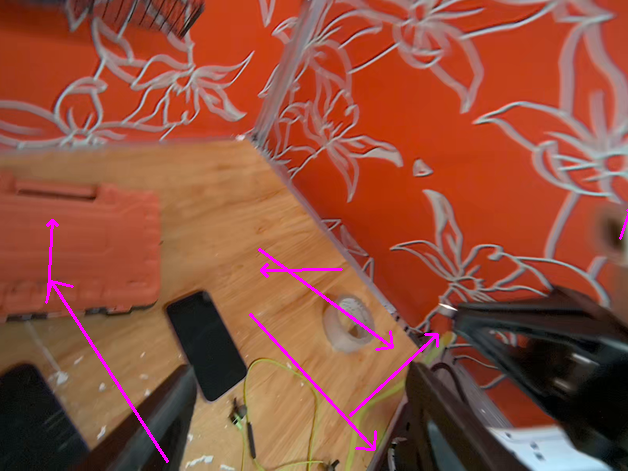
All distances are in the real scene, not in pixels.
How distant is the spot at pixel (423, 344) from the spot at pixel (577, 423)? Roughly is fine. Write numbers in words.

fifty centimetres

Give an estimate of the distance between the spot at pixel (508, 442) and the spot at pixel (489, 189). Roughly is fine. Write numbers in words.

thirty-nine centimetres

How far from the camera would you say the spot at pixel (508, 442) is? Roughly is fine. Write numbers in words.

thirty-eight centimetres

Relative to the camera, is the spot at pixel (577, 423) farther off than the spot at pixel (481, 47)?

no

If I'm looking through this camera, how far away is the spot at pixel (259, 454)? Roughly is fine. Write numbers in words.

thirty-five centimetres

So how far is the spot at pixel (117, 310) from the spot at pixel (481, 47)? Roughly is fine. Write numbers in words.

seventy centimetres

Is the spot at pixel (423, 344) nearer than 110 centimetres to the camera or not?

yes

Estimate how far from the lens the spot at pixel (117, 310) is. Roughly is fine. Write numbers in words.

thirty-two centimetres

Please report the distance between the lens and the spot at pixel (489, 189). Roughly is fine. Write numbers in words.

fifty-four centimetres

